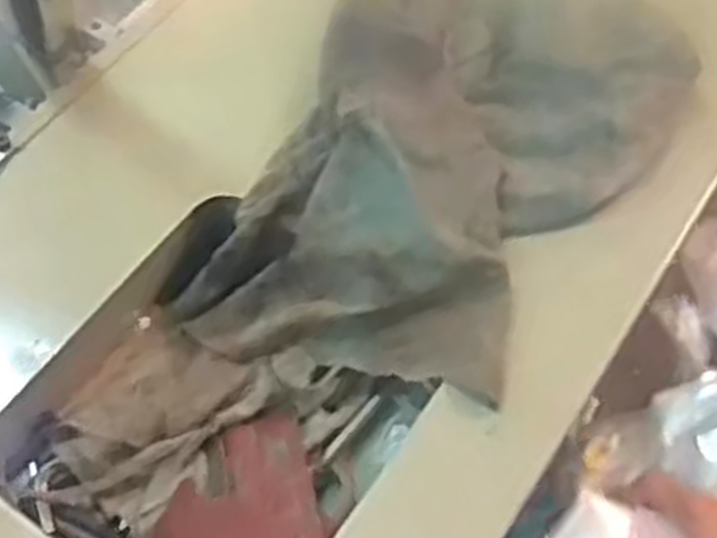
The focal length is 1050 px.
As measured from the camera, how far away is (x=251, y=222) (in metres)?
0.545

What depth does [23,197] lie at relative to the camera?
1.818ft

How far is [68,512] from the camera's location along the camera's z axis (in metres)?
0.513

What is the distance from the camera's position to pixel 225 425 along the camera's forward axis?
528 millimetres

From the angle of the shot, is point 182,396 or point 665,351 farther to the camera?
point 665,351

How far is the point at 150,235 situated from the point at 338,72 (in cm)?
13.4

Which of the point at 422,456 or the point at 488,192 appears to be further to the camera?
the point at 488,192

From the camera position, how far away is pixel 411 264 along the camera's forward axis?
51.7cm

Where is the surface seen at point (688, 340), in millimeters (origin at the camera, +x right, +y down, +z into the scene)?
(183, 39, 586)

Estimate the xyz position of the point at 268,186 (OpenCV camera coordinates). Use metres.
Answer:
(-0.048, -0.044, 0.549)

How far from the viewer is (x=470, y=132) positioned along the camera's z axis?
1.819ft

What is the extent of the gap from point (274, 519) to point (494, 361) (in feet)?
0.422

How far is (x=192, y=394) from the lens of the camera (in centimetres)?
53.1

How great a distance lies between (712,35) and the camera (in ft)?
2.483

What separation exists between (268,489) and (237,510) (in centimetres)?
1.7

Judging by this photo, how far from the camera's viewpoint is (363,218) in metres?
0.520

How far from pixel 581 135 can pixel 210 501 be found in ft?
0.883

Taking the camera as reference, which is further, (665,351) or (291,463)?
(665,351)

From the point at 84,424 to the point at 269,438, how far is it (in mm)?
94

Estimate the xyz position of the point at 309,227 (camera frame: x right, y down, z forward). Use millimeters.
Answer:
(-25, -21, 534)

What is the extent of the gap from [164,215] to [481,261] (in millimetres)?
171
